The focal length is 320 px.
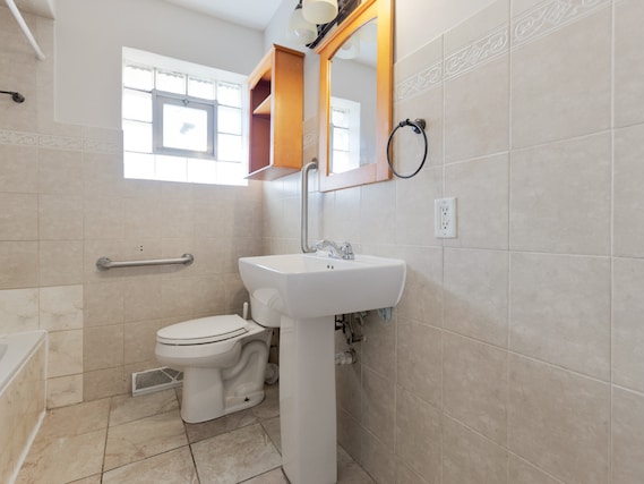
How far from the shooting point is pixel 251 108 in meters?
2.02

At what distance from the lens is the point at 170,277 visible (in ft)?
6.49

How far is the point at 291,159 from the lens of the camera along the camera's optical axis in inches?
69.0

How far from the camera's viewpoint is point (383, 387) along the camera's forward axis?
4.07 feet

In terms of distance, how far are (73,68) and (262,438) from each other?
84.9 inches

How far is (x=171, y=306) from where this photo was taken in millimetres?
1979

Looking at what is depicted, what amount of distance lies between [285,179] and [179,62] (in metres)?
1.01

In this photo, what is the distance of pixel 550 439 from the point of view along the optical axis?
2.51 feet

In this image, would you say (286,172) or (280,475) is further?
(286,172)

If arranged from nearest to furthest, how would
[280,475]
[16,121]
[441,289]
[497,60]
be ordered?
[497,60] < [441,289] < [280,475] < [16,121]

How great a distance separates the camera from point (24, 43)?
158cm

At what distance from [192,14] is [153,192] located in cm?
116

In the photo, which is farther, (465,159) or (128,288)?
(128,288)

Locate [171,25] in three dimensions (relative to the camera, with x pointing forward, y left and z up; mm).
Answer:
(1946, 930, 1331)

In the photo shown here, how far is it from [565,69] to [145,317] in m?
2.16

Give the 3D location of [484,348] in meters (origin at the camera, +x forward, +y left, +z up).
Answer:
(0.90, -0.44, -0.29)

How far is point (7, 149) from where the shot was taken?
1559 millimetres

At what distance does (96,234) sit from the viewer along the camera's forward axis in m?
1.77

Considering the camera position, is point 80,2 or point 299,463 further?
point 80,2

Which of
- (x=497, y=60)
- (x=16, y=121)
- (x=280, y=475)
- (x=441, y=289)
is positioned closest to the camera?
(x=497, y=60)

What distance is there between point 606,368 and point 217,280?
1922 mm

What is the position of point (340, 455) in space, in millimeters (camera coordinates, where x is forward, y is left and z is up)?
(1411, -76, -927)

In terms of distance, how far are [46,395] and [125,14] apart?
2175 millimetres
